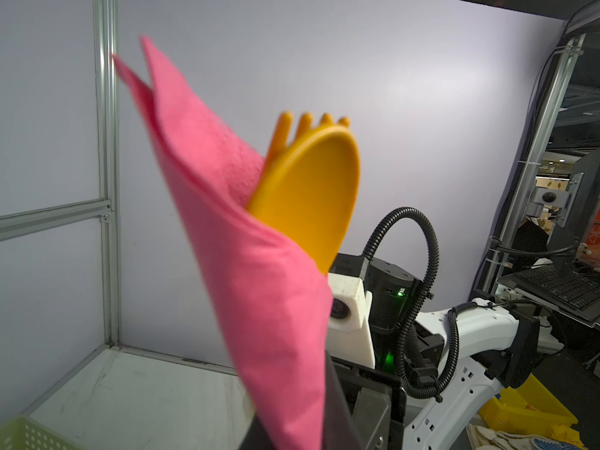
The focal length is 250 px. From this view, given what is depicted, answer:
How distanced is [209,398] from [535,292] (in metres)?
0.81

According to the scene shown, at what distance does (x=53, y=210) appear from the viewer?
53.8cm

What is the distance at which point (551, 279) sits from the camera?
24.33 inches

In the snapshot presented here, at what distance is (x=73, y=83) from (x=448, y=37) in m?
0.82

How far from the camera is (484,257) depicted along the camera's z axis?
65.3cm

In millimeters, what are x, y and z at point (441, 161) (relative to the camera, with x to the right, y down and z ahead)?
(346, -146, 610)

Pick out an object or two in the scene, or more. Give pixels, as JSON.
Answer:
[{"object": "orange utensils", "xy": [308, 186]}]

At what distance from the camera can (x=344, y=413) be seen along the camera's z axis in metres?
0.07

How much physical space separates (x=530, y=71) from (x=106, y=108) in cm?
98.5

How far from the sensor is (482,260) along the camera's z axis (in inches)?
25.92

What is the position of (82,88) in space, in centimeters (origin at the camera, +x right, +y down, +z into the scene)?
(-48.3, -28.4, 56.5)

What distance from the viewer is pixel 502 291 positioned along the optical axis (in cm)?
62.2

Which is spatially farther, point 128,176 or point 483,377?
point 128,176

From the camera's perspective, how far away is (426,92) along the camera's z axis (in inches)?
22.75

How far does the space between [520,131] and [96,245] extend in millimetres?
1091

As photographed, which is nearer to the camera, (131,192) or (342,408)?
(342,408)

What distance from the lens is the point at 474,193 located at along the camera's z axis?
0.62 m

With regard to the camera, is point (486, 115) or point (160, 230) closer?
point (486, 115)
